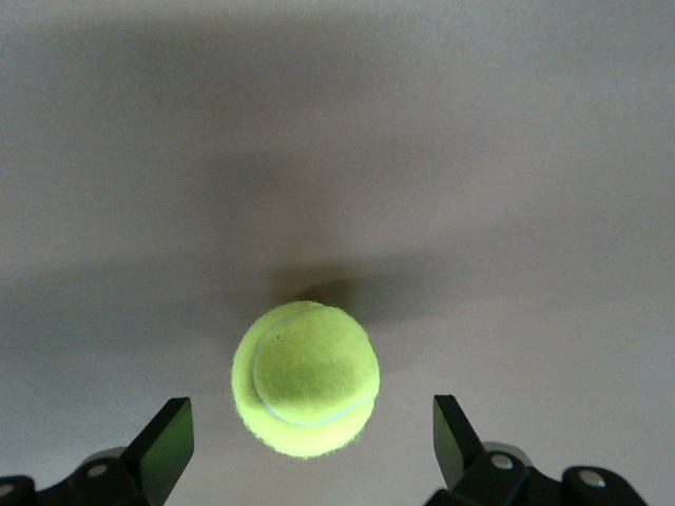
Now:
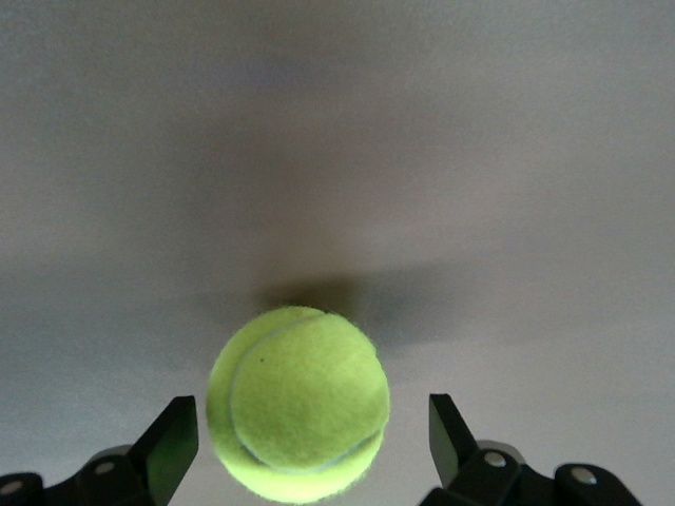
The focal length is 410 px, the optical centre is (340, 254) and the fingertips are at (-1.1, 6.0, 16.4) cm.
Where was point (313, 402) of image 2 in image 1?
[317, 368]
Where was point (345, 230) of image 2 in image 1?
[348, 230]
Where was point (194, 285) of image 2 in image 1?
[219, 283]
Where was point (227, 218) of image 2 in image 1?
[247, 227]
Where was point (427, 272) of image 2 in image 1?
[421, 263]
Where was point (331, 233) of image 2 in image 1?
[334, 237]
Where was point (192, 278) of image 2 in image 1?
[217, 277]
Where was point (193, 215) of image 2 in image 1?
[218, 225]
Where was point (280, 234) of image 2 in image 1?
[291, 239]
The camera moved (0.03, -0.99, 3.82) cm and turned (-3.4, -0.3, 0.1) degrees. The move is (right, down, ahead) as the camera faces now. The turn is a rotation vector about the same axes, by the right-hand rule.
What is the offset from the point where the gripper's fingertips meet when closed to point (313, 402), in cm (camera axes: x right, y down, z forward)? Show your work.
Match in image 1: (317, 368)
Lens distortion: small
Without the rotation = (317, 368) rotated by (3.4, 0.3, -0.1) degrees = (320, 342)
Shift in y = 342 − 402 = -60 px
Pixels from centre = 342 − 254 = 88 px
Depth = (focal length × move down − pixels from centre × move ahead) / shift = (410 × (-0.99) − 88 × 3.82) / (-60) = (-405.9 − 336.16) / (-60) = -742.06 / (-60) = 12.4 cm
Right of the camera = (x − centre x) × depth / focal length = (313 − 340) × 12.4 / 410 = -0.8 cm
Down from the camera = (y − centre y) × depth / focal length = (402 − 254) × 12.4 / 410 = 4.5 cm
From the fingertips = (right, down, depth) − fingertips = (-0.8, 4.5, 12.4) − (-1.1, 6.0, 16.4) = (0.3, -1.5, -4.0) cm
Is that point where the fingertips would close? no
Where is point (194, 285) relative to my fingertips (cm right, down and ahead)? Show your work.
Match in image 1: (219, 283)
Lens distortion: small
Without the rotation = (219, 283) rotated by (3.4, 0.3, -0.1) degrees = (222, 259)
Shift in x = 222 − 194 = 28 px
Pixels from centre = 222 − 340 = -118 px
Depth = (focal length × move right − pixels from centre × move ahead) / shift = (410 × 0.03 − (-118) × 3.82) / 28 = (12.3 − (-450.76)) / 28 = 463.06 / 28 = 16.5 cm
Right of the camera = (x − centre x) × depth / focal length = (194 − 340) × 16.5 / 410 = -5.9 cm
Down from the camera = (y − centre y) × depth / focal length = (285 − 254) × 16.5 / 410 = 1.2 cm
From the fingertips = (right, down, depth) − fingertips = (-5.9, 1.2, 16.5) − (-1.1, 6.0, 16.4) = (-4.8, -4.8, 0.1) cm
Is that point where the fingertips would close? no
